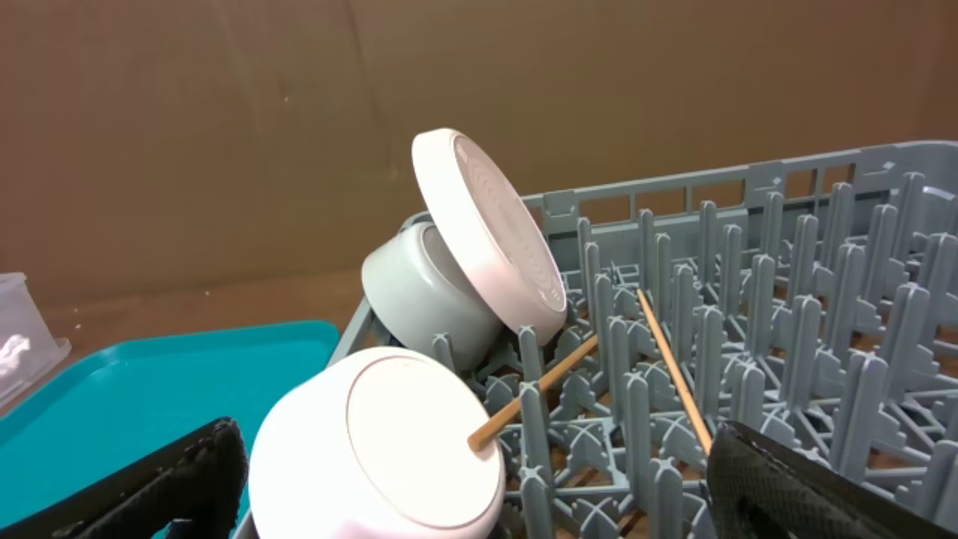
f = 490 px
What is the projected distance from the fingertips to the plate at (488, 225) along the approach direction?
217 millimetres
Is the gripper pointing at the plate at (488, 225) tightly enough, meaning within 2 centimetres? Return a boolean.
False
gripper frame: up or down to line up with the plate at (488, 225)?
Down
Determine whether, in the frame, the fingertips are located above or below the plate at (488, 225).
Below
